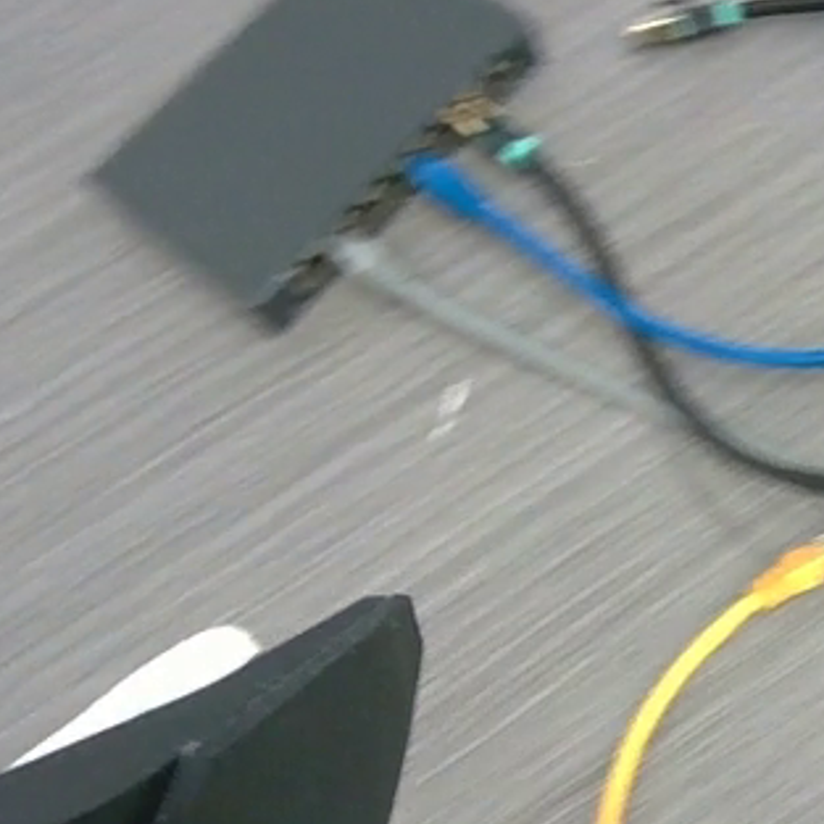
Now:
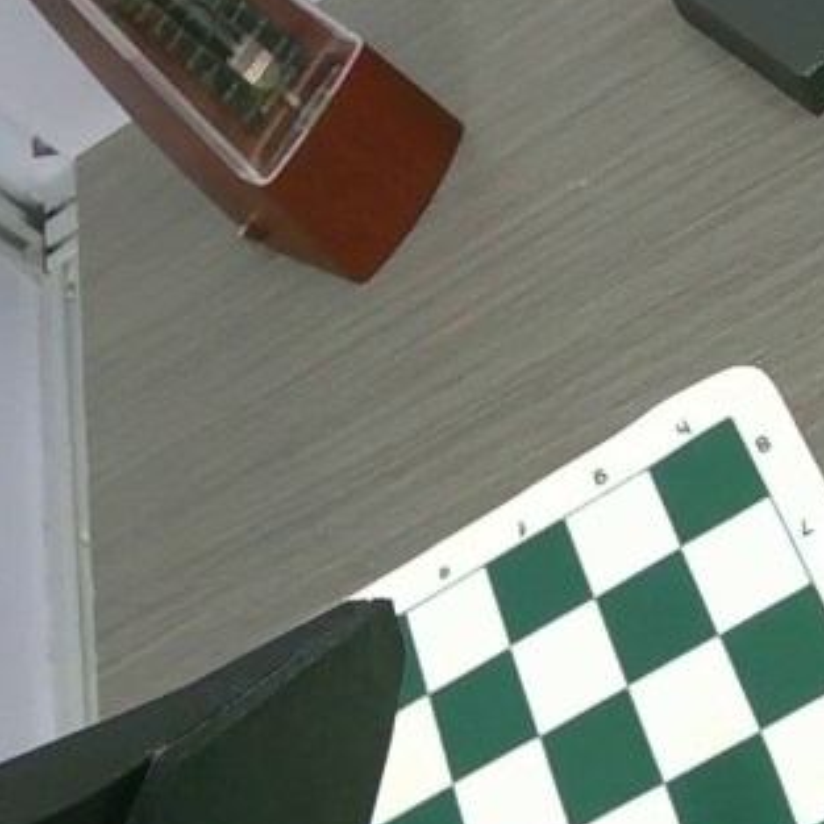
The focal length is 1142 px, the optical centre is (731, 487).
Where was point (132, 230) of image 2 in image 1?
out of view
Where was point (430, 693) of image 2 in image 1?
out of view
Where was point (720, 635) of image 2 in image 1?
out of view
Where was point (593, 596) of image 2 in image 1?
out of view
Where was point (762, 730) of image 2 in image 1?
out of view
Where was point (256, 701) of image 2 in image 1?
on the gripper
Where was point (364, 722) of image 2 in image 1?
on the gripper
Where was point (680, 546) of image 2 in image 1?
out of view
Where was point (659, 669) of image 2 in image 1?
out of view
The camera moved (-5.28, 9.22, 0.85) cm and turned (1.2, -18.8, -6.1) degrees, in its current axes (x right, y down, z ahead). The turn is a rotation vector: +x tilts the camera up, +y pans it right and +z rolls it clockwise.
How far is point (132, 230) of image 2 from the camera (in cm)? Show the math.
Match in image 1: out of view, so can't triangulate
Estimated depth ≈ 60.8 cm
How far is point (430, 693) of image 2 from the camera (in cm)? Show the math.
Match in image 1: out of view, so can't triangulate
Estimated depth ≈ 42.4 cm
